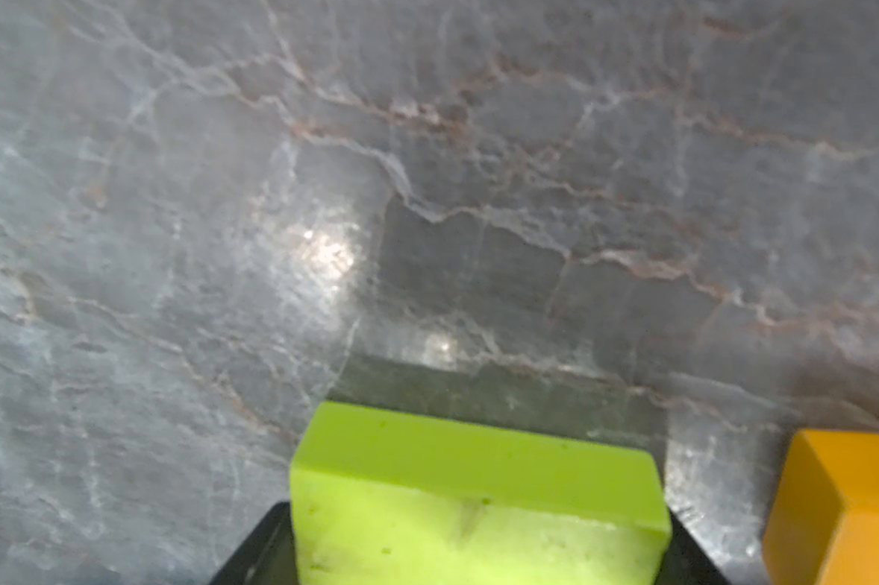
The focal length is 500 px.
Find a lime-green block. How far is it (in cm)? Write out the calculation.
Pixel: (452, 519)
Edge pixels: (292, 494), (663, 552)
Span in the image = √((663 − 292)² + (552 − 494)²) = 376 px
True span ≈ 5.9 cm
Distance from the camera = focal length × true span / span in the image = 500 × 5.9 / 376 = 7.8 cm
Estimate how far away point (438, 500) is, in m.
0.08
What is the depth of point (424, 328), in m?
0.08
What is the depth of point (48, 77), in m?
0.07
